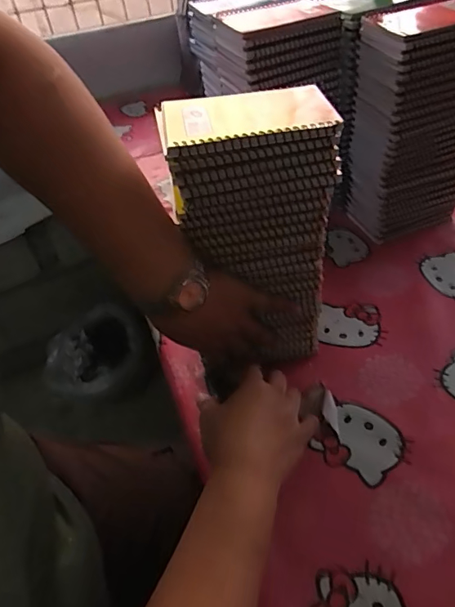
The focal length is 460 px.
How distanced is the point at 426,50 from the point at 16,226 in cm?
97.5

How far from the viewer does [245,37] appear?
487mm

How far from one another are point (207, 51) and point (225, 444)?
0.502m

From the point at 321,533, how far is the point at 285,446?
0.286 ft

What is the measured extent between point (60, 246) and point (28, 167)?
90.3 cm

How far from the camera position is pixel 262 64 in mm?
504

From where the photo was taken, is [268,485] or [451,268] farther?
[451,268]

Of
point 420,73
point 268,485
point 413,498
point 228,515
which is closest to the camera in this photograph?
point 228,515

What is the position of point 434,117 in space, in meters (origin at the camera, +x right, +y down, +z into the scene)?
(0.250, -0.226, 0.535)

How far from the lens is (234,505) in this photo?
33.0cm

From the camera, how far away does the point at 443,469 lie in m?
0.440

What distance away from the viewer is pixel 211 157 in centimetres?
33.7

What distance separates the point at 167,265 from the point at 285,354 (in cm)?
21.5

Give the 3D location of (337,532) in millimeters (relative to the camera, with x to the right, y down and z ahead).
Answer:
(95, 194, 414)

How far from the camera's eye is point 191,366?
536 mm

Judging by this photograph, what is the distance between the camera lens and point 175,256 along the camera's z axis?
354 millimetres

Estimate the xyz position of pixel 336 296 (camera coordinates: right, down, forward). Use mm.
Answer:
(139, -12, 588)

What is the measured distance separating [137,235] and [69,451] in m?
0.271

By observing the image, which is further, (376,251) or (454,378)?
(376,251)

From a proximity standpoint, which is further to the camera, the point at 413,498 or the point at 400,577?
the point at 413,498

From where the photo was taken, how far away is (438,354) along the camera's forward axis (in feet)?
1.718

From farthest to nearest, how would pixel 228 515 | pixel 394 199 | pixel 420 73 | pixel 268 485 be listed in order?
pixel 394 199 > pixel 420 73 > pixel 268 485 > pixel 228 515

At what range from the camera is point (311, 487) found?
442 mm
